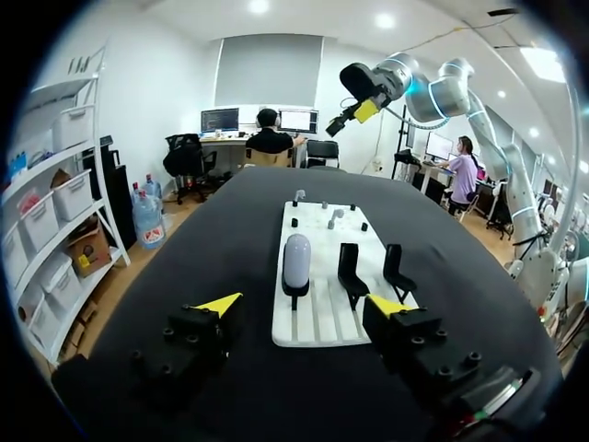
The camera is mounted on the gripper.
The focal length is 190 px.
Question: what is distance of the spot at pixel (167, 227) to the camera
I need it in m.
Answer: 1.50 m.

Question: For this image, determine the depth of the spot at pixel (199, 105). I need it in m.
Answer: 2.25 m.

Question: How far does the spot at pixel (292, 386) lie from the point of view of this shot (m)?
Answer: 0.11 m.

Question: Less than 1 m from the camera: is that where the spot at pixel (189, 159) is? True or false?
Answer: False.

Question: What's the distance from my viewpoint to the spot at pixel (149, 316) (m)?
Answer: 0.14 m.

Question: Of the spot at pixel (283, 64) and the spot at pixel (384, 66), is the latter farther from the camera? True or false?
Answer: False.

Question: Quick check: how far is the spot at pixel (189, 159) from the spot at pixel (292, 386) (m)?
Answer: 2.07 m.

